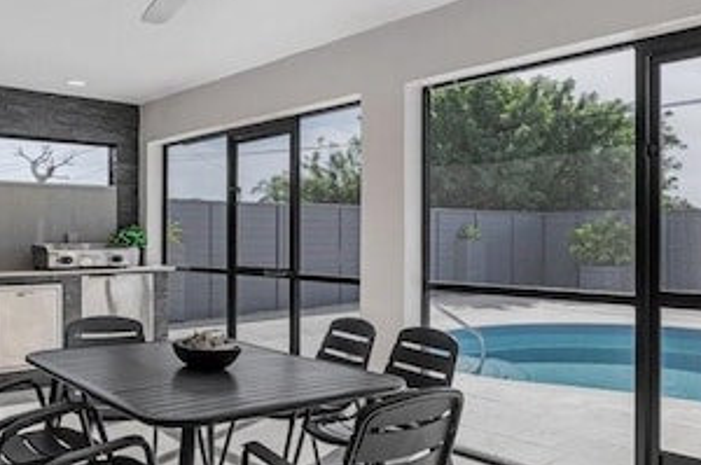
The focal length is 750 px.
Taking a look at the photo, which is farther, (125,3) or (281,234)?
(281,234)

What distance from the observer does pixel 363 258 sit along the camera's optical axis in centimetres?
489

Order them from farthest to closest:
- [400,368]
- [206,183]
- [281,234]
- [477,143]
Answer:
1. [206,183]
2. [281,234]
3. [477,143]
4. [400,368]

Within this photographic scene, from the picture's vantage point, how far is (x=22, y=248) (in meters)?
7.16

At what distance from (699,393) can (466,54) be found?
7.16ft

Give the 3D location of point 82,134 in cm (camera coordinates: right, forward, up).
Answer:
(-250, 748, 93)

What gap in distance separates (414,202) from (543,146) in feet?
3.15

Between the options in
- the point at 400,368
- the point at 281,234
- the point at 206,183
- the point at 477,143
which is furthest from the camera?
the point at 206,183

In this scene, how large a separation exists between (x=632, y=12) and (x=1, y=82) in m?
5.60

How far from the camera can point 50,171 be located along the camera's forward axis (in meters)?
7.36

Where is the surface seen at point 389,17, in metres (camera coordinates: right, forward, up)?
(0.25, 4.57, 1.31)

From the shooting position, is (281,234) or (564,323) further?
(281,234)

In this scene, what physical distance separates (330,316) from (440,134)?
5.44 ft

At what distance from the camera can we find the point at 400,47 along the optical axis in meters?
4.59

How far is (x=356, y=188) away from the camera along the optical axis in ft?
17.0

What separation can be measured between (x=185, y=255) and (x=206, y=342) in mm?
4369

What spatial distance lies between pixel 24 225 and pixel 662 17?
19.5ft

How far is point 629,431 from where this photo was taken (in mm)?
3595

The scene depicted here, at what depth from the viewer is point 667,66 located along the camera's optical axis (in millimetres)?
3313

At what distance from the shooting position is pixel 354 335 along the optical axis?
3806mm

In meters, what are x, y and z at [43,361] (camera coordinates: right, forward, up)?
(-1.29, 3.39, -0.55)

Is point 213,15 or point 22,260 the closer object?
point 213,15

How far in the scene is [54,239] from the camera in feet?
24.0
